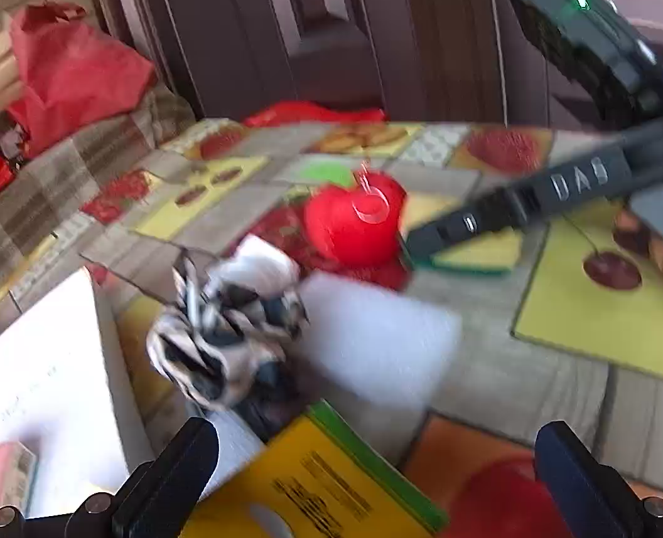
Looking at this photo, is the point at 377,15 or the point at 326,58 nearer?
the point at 377,15

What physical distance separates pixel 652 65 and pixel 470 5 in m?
0.42

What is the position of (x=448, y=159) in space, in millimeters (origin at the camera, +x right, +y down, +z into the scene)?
(100, -98, 320)

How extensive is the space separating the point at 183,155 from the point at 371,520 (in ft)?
1.85

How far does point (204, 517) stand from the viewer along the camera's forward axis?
8.3cm

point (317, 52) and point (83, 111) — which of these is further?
point (317, 52)

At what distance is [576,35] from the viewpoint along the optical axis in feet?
0.35

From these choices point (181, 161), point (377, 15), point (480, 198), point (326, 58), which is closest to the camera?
point (480, 198)

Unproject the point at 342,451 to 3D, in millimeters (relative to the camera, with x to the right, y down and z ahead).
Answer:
(2, 48, 95)

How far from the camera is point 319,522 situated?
0.08m

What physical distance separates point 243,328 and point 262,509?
71mm

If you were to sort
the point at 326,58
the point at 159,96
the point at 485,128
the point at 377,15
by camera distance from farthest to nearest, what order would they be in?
the point at 326,58 > the point at 159,96 > the point at 377,15 > the point at 485,128

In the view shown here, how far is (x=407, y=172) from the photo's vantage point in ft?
1.05

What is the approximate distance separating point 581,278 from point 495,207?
8.8 cm

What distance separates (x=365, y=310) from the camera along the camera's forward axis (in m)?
0.18

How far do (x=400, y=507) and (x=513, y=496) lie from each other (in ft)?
0.19

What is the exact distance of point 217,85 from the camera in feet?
2.53

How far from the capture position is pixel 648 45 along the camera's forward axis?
0.289 feet

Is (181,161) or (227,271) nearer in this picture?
(227,271)

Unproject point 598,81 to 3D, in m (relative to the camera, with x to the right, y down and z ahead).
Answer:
(0.108, -0.085, 0.122)

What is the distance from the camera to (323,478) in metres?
0.09

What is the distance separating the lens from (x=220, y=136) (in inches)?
22.17

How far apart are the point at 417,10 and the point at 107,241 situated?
0.49 meters
